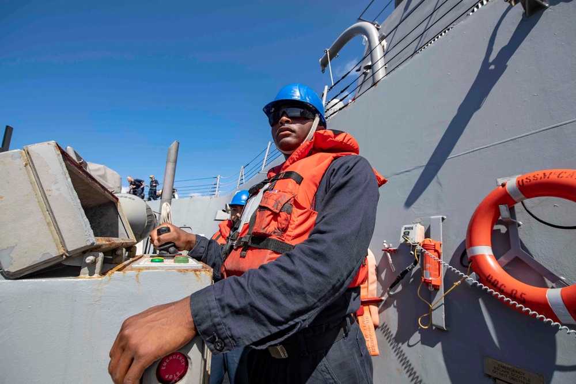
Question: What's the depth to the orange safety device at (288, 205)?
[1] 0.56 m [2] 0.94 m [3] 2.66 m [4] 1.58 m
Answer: 2

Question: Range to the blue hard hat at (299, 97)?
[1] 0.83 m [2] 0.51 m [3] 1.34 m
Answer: 3

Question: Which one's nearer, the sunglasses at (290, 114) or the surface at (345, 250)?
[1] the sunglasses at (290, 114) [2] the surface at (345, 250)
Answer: 2

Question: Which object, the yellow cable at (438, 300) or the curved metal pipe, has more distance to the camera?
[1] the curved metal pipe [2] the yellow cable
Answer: 1

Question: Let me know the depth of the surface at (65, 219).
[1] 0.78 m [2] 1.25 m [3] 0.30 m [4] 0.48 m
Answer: 1

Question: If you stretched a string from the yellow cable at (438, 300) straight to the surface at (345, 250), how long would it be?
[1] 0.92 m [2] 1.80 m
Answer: 1

